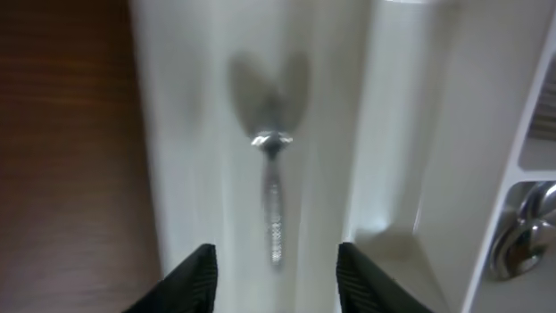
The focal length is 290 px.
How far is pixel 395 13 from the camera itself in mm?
165

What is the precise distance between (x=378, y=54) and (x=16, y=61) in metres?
0.202

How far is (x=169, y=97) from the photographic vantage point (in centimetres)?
16.8

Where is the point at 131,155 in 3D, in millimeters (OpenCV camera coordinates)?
(-89, -1, 177)

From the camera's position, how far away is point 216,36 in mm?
159

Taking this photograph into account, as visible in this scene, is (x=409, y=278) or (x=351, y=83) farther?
(x=409, y=278)

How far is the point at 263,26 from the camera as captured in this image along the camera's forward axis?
16.0 cm

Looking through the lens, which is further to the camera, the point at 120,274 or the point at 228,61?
the point at 120,274

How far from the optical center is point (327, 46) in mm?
166

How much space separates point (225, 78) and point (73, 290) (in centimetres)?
18.3

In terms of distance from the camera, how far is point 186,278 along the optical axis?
0.069m

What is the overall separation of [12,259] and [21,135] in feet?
0.288

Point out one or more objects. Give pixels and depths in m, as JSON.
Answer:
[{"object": "utensil", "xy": [274, 209], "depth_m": 0.197}]

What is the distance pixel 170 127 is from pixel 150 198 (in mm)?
50

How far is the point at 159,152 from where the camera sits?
0.177 metres

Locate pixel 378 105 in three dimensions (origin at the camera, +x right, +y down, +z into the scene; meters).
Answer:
(0.064, -0.032, 0.182)

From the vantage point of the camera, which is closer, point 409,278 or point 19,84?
point 19,84

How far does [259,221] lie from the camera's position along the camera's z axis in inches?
7.85
